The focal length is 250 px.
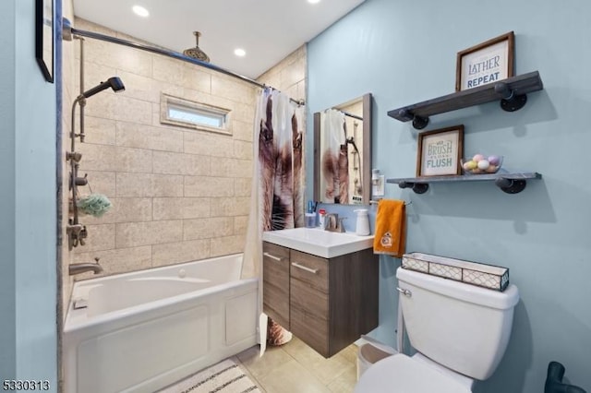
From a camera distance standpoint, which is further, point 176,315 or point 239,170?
point 239,170

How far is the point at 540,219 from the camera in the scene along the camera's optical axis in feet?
3.67

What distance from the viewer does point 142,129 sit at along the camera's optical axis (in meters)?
2.34

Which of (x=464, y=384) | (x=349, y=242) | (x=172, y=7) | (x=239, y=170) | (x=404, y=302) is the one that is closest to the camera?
(x=464, y=384)

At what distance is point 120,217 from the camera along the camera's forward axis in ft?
7.29

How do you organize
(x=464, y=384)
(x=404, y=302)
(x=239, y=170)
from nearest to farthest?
(x=464, y=384)
(x=404, y=302)
(x=239, y=170)

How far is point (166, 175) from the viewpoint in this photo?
2.47 m

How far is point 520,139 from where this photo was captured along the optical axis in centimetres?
117

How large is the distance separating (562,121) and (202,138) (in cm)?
273

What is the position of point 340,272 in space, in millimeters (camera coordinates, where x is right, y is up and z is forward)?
(270, -459, 1484)

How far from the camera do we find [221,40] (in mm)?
2297

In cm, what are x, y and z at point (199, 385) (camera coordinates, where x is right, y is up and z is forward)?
(-64, -127, 166)

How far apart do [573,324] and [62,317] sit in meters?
2.31

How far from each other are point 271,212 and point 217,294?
750mm

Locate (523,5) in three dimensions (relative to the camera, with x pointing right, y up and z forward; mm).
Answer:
(1069, 900, 1156)

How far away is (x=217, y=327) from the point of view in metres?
1.86

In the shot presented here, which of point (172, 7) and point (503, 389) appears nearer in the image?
point (503, 389)

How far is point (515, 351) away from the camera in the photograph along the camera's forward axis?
1194mm

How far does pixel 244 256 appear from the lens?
208cm

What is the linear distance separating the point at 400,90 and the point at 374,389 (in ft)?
5.43

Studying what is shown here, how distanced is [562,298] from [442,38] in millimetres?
1440

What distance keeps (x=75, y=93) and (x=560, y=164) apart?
316cm

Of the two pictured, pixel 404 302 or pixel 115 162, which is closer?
pixel 404 302
